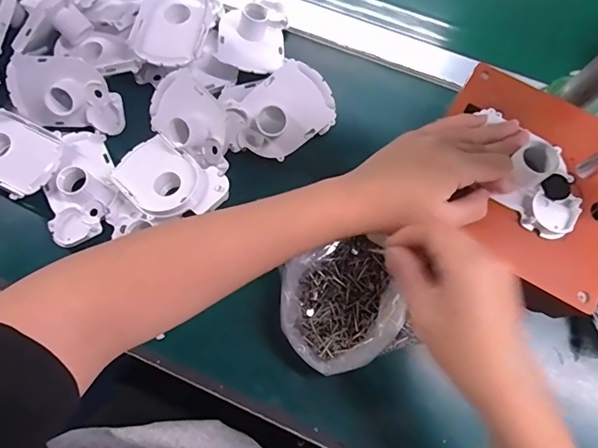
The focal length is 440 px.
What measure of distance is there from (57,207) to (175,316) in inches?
6.81

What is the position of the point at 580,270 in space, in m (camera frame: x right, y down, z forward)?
(0.199, 0.033, 0.326)

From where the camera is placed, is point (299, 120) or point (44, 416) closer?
point (44, 416)

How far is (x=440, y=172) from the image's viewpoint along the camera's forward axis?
29.5 centimetres

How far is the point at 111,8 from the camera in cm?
42.4

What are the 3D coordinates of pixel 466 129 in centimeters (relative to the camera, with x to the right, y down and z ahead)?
(12.6, -7.2, 33.8)

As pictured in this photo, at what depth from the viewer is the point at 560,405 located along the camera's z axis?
36.8 cm

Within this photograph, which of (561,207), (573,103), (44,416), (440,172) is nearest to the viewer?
(44,416)

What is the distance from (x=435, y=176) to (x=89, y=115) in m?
0.311

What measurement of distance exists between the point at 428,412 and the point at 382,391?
0.125 feet

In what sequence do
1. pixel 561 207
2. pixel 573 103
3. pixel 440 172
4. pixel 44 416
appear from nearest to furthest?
pixel 44 416
pixel 440 172
pixel 561 207
pixel 573 103

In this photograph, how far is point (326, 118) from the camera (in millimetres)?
393

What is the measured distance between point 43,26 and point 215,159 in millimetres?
196

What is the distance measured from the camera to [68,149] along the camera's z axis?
0.391 metres

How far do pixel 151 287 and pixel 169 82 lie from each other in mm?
201

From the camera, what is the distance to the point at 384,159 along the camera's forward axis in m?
0.324

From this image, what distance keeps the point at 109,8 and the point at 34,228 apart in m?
0.230

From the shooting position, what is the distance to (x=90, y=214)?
1.251 feet

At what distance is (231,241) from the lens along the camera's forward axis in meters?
0.296

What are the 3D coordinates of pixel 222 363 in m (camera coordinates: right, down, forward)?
(-0.063, 0.115, 0.361)

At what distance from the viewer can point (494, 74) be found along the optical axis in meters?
0.363

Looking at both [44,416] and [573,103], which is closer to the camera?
[44,416]

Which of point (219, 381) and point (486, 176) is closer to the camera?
point (486, 176)
